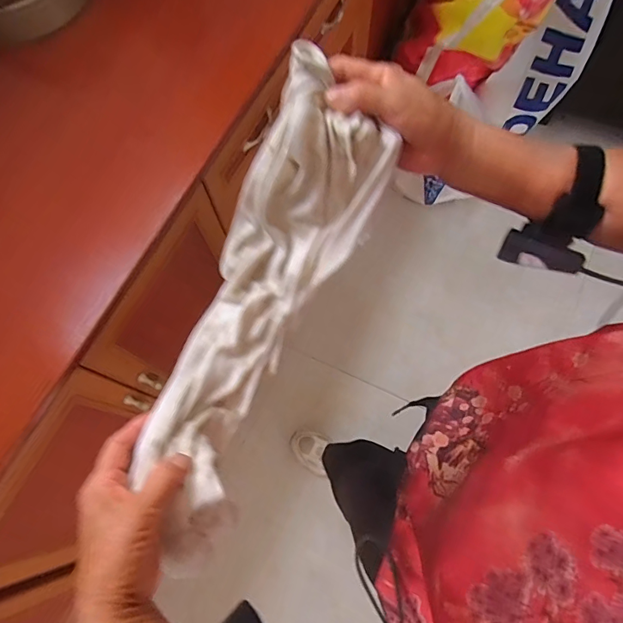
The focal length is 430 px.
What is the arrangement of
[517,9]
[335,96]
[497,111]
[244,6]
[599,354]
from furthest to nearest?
[497,111], [244,6], [517,9], [335,96], [599,354]

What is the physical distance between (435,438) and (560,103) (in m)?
1.604

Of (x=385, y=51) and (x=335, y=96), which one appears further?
(x=385, y=51)

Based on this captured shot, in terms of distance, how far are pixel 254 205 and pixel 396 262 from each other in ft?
3.515

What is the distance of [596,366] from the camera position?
0.261 m

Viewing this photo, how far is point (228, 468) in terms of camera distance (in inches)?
47.85

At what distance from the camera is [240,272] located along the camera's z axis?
0.456 m

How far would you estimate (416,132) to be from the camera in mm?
351

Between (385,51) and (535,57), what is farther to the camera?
(385,51)

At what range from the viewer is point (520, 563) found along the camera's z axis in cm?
20.6

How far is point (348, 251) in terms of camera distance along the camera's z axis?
1.320 feet

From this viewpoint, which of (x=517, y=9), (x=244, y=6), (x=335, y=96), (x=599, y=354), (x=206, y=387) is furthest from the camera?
(x=244, y=6)

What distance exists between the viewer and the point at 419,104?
333 millimetres

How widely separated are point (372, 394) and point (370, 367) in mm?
81

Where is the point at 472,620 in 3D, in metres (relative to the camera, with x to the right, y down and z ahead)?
(0.079, 0.150, 0.212)

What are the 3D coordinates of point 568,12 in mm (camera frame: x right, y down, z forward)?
(743, -864, 1256)

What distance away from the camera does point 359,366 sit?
4.339ft

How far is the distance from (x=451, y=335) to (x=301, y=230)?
1.039 m

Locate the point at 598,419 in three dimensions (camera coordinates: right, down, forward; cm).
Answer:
(15.3, 5.7, 23.1)

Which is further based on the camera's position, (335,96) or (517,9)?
(517,9)

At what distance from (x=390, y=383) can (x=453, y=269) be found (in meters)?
0.442

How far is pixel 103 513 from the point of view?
0.991 ft

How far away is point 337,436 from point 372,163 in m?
1.032
